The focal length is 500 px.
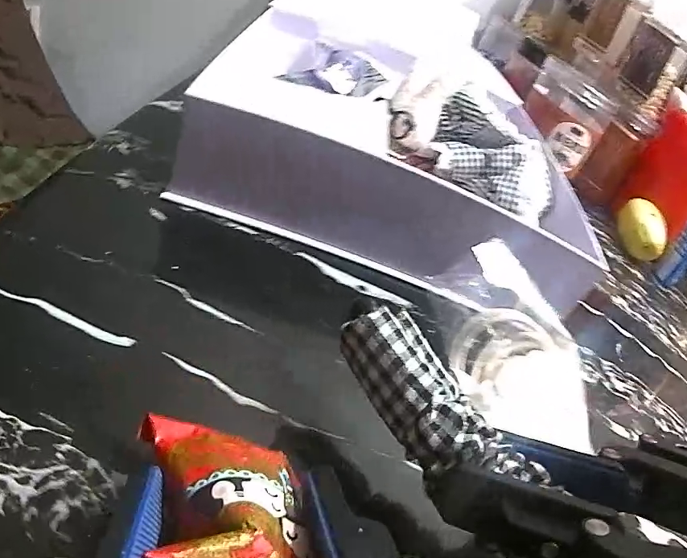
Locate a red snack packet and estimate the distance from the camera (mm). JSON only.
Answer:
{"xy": [242, 529], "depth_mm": 90}

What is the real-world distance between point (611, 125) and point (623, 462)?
431mm

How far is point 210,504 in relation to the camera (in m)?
0.095

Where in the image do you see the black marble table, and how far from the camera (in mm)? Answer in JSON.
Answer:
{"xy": [37, 320], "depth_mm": 156}

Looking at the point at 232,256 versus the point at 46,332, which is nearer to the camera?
the point at 46,332

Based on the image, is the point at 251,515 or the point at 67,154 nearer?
the point at 251,515

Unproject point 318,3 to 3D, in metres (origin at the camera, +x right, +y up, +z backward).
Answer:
(-0.010, 0.267, -0.427)

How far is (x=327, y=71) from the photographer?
0.308 metres

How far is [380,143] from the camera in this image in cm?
27.5

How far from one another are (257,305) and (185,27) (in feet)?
2.050

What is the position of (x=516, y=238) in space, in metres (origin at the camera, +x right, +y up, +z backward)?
(0.085, 0.021, -0.230)

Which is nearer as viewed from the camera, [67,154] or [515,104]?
[515,104]

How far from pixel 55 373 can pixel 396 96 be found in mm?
274

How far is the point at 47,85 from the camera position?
65.2cm

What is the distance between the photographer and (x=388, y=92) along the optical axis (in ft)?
1.144

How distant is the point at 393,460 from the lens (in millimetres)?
175

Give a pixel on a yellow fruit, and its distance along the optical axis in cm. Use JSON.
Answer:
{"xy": [642, 227], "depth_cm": 41.0}

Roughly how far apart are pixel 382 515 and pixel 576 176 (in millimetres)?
460

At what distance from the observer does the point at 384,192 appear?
0.222 m

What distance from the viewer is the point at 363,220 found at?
23.3cm
